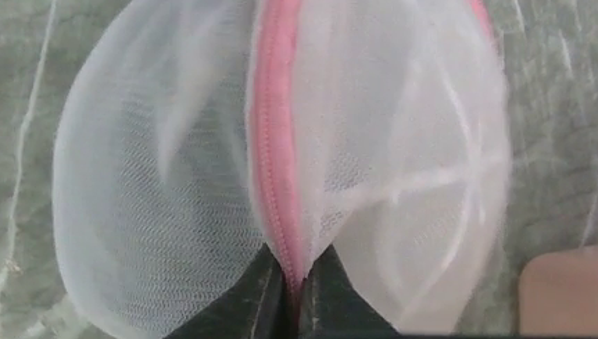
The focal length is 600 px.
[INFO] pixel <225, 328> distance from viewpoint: 8.9cm.
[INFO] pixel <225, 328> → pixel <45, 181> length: 15.3cm.
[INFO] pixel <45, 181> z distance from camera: 21.8cm.
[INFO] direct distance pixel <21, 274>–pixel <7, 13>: 9.1cm.
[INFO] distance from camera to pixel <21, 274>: 21.3cm.
